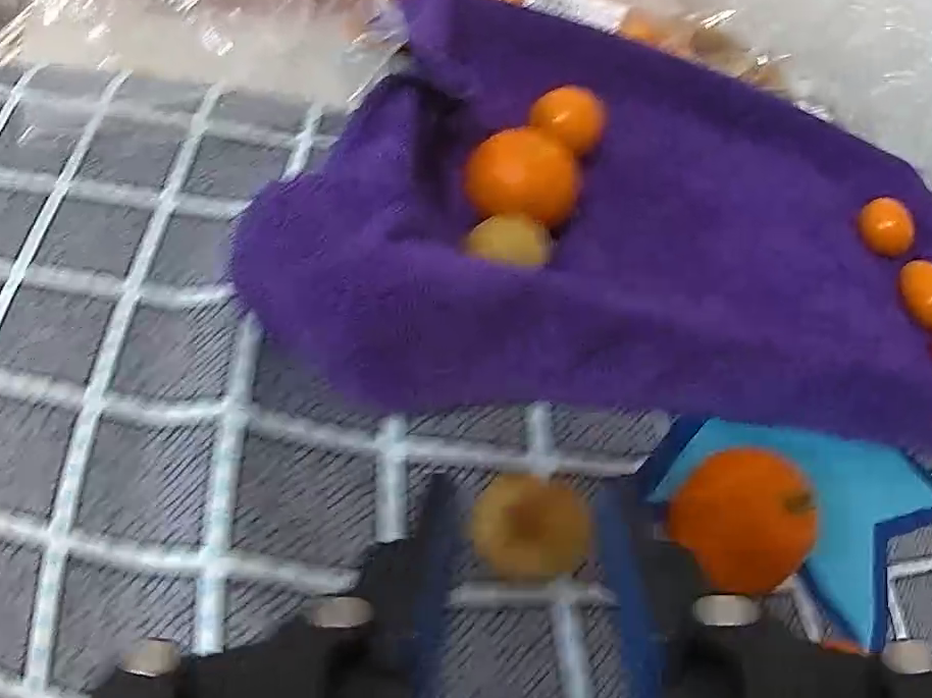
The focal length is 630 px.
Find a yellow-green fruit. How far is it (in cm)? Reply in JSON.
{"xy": [514, 239], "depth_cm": 18.8}
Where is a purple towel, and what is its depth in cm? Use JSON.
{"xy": [712, 276], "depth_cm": 24.5}
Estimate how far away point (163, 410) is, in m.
0.140
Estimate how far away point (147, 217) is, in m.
0.174
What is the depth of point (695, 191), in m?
0.286
